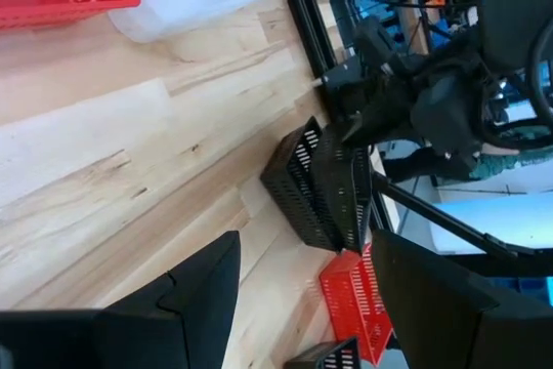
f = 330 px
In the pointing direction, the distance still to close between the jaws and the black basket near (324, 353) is 0.23m.
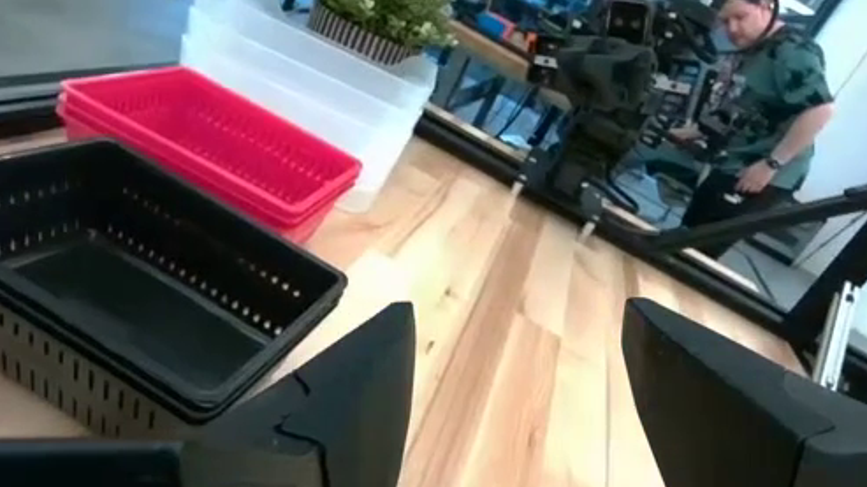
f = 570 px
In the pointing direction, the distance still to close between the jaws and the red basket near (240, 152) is 0.32m.
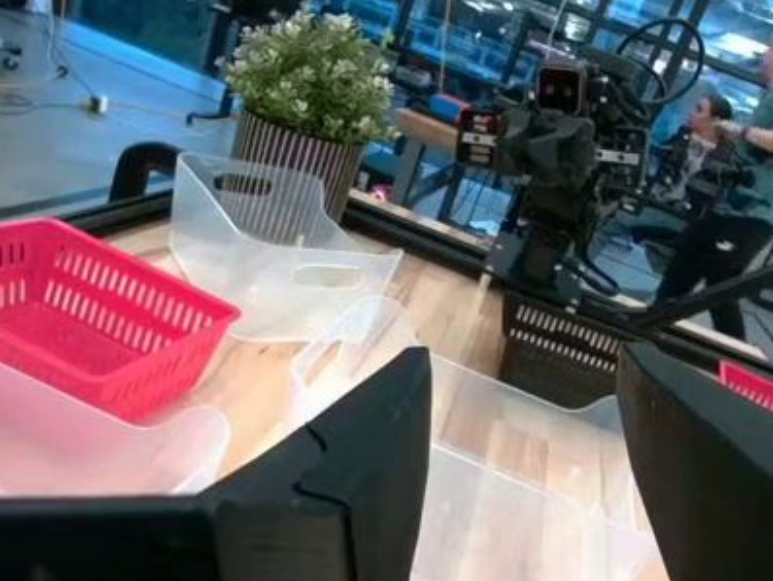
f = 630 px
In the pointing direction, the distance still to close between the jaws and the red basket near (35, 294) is 0.28m.
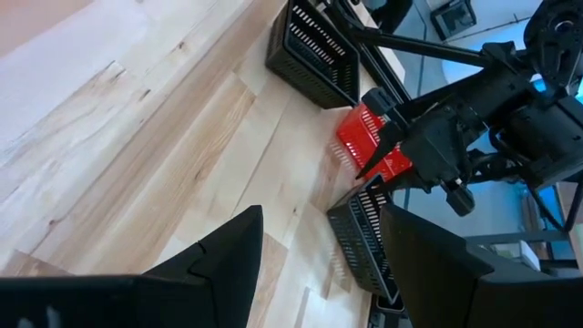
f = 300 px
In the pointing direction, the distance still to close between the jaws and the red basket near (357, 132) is 0.38m.
